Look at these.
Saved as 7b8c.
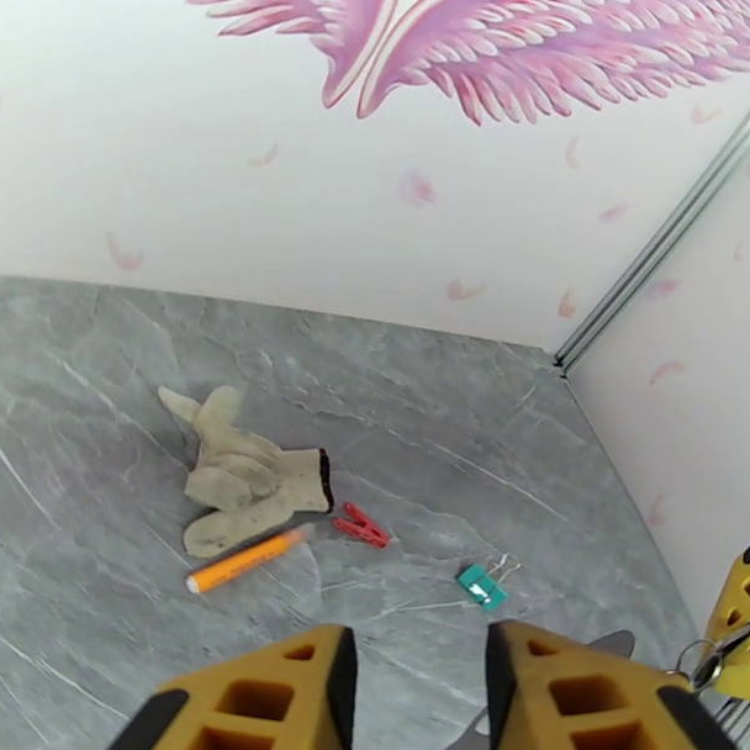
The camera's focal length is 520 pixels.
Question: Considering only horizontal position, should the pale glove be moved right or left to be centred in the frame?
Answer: Right

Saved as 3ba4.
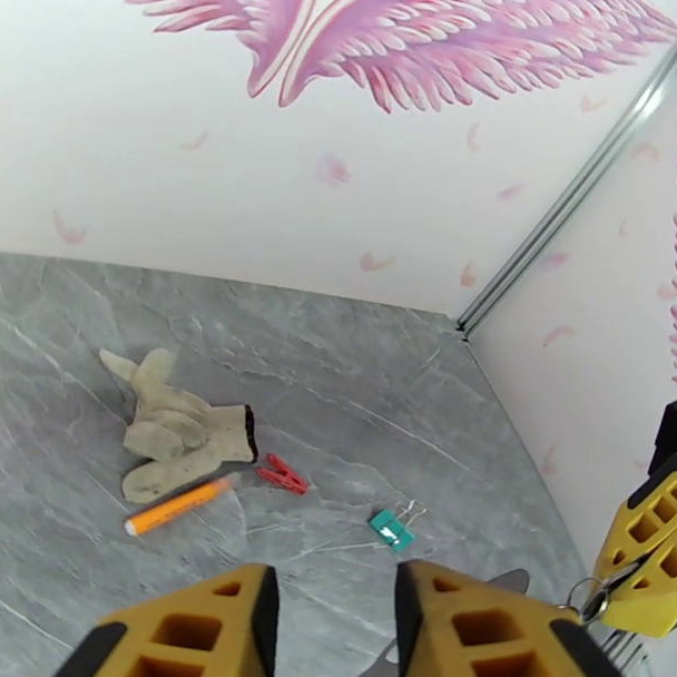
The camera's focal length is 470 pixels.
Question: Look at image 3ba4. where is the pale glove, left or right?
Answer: Left

